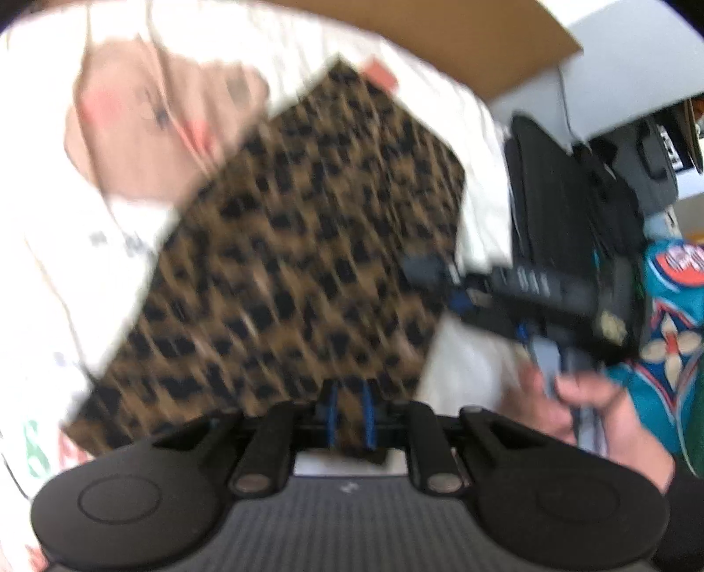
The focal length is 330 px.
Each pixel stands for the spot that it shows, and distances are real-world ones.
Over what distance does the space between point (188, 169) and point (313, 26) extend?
0.241 m

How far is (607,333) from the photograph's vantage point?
0.489ft

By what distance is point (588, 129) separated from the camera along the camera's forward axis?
0.383 meters

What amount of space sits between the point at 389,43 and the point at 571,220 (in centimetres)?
35.7

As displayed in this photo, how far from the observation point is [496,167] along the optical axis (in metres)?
0.339

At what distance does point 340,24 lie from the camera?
28.7 centimetres

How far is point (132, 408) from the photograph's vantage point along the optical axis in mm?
155

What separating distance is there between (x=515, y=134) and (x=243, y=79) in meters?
0.367

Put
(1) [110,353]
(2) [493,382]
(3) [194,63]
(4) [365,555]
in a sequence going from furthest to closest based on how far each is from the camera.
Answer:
(2) [493,382] > (3) [194,63] > (1) [110,353] > (4) [365,555]

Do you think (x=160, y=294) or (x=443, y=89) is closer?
(x=160, y=294)

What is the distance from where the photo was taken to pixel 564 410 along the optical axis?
17.1 centimetres

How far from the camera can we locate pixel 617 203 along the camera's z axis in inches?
18.83

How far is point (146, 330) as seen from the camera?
16.9cm

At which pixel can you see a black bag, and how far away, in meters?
[563,198], 0.388 meters

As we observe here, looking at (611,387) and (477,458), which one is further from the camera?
(611,387)

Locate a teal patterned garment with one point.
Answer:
(669, 317)

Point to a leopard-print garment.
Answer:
(299,247)

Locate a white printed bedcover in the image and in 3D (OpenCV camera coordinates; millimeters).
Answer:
[132, 229], at (-139, -48, 170)

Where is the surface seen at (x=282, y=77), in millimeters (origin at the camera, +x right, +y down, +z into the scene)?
(-61, -206, 239)

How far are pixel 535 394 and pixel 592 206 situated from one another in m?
0.499

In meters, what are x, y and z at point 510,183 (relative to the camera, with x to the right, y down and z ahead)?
(0.201, -0.151, 0.352)
